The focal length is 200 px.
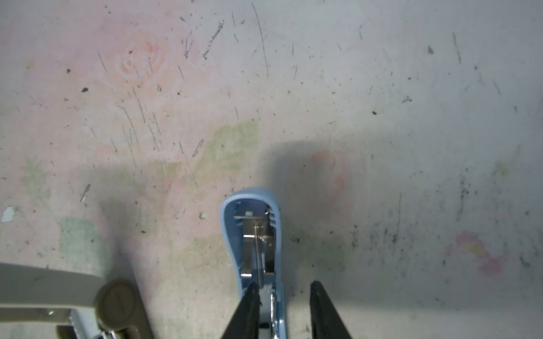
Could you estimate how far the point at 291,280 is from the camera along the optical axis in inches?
4.76

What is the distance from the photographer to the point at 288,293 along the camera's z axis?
0.120 meters

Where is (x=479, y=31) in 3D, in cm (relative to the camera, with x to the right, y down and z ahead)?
(12.5, -7.8, 11.9)

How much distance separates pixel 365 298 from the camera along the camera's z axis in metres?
0.114

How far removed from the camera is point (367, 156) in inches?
4.79

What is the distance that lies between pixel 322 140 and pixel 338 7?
0.083m

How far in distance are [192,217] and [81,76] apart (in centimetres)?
12.9

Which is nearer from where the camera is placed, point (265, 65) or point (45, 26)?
point (265, 65)

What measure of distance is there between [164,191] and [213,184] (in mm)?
34

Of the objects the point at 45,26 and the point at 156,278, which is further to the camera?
the point at 45,26

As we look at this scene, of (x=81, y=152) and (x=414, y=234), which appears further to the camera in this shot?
(x=81, y=152)

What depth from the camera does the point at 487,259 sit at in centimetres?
10.6

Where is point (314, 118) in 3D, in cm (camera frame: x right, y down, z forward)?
(2.8, -3.0, 12.9)

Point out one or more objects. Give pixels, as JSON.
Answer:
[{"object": "blue stapler", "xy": [258, 238]}]

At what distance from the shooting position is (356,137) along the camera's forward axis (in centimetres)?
12.4

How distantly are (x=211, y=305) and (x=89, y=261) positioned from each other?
3.51 inches

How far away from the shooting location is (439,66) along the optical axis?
12.1 centimetres

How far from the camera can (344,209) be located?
0.396 feet
